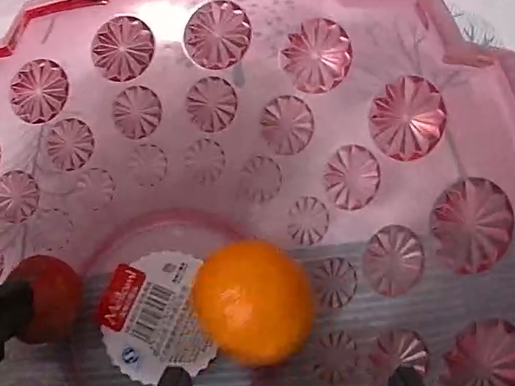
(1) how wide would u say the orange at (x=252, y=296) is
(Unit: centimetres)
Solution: Roughly 3.9 cm.
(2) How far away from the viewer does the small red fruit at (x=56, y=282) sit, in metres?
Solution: 0.153 m or so.
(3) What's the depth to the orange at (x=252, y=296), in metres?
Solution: Around 0.128 m.
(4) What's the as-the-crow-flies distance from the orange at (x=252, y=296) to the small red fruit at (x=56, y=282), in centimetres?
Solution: They're about 8.1 cm apart.
